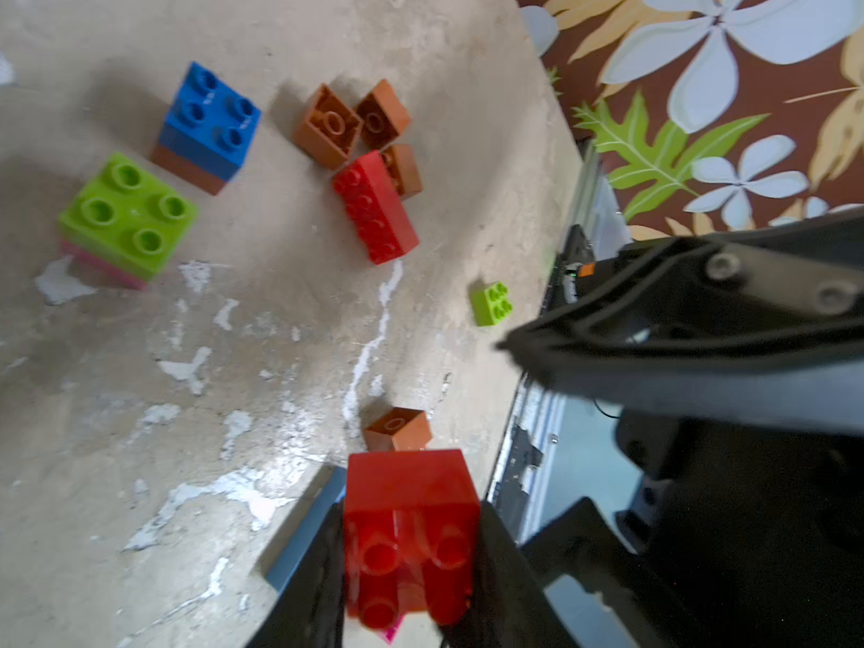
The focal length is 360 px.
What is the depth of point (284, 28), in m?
0.233
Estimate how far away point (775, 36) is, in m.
0.450
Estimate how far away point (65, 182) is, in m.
0.151
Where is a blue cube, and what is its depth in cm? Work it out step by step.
Location: (210, 125)
Edges: (193, 163), (229, 87)
Span in pixels = √((229 - 193)² + (163 - 87)²) = 84 px
True span ≈ 3.6 cm
Distance = focal length × true span / span in pixels = 360 × 3.6 / 84 = 15.4 cm
